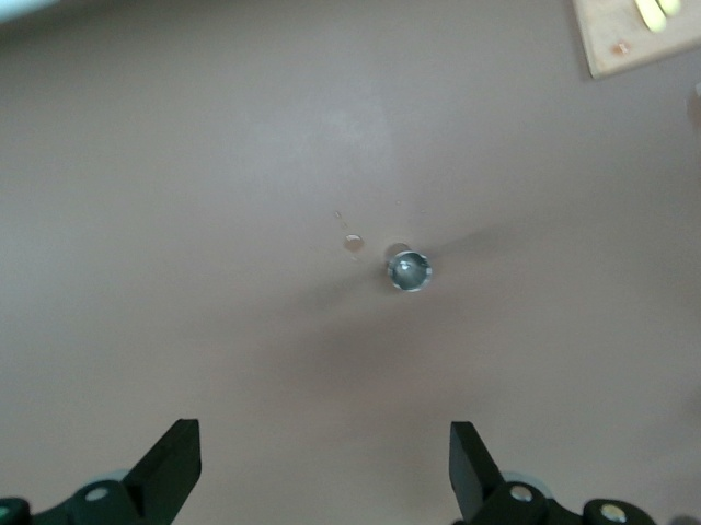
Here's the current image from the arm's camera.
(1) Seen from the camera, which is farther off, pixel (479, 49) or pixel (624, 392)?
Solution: pixel (624, 392)
